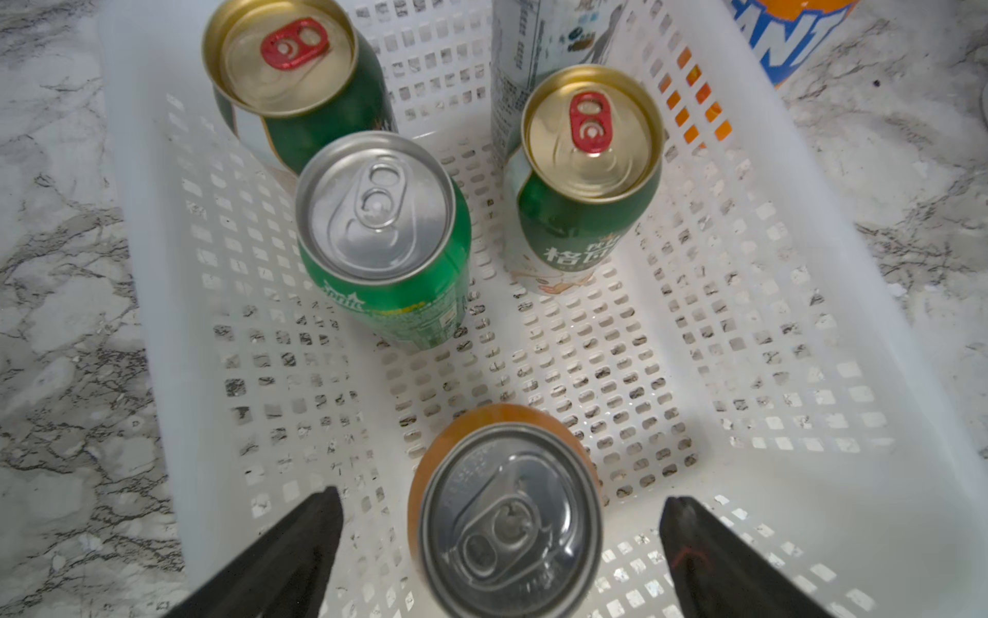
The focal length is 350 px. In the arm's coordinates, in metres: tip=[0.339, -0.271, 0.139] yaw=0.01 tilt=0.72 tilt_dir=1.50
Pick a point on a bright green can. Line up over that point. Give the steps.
Bright green can: pixel (382, 224)
Where the gripper would land: (497, 503)
Error right in the picture ~ -0.038 m
Error up in the picture ~ 0.081 m
Picture right, in the arm's axes = (cos(yaw), sin(yaw)) = (cos(0.01), sin(0.01)) = (1.000, 0.010)
Picture up, in the arm's axes = (-sin(yaw), cos(yaw)) = (-0.010, 1.000)
Move = error right * picture right + error up * picture up = -0.038 * (1.000, 0.010) + 0.081 * (-0.010, 1.000) = (-0.039, 0.081) m
New position = tip + move = (0.339, -0.271) + (-0.039, 0.081) = (0.300, -0.190) m
Distance to move = sqrt((-0.039)**2 + 0.081**2) = 0.090 m
Lined up before moving (within 0.02 m)? 0.090 >= 0.02, so no
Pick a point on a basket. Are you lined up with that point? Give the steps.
Basket: pixel (181, 428)
Where the gripper would land: (497, 503)
Error right in the picture ~ -0.103 m
Error up in the picture ~ 0.020 m
Picture right, in the arm's axes = (cos(yaw), sin(yaw)) = (cos(0.01), sin(0.01)) = (1.000, 0.010)
Picture up, in the arm's axes = (-sin(yaw), cos(yaw)) = (-0.010, 1.000)
Move = error right * picture right + error up * picture up = -0.103 * (1.000, 0.010) + 0.020 * (-0.010, 1.000) = (-0.103, 0.019) m
New position = tip + move = (0.339, -0.271) + (-0.103, 0.019) = (0.236, -0.252) m
Distance to move = sqrt((-0.103)**2 + 0.019**2) = 0.105 m
Lined up (within 0.02 m)? 0.105 >= 0.02, so no
